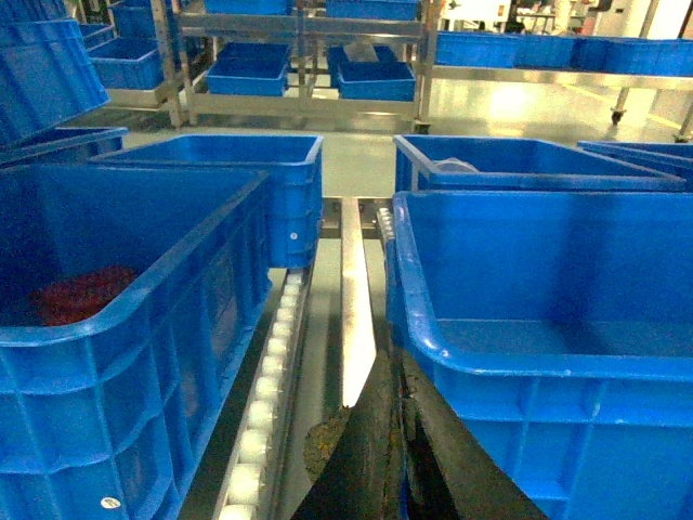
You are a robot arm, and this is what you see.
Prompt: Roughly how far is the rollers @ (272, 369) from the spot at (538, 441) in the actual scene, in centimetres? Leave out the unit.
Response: 31.2

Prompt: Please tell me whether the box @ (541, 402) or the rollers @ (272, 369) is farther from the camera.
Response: rollers

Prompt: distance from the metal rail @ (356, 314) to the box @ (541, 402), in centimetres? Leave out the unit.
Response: 36.2

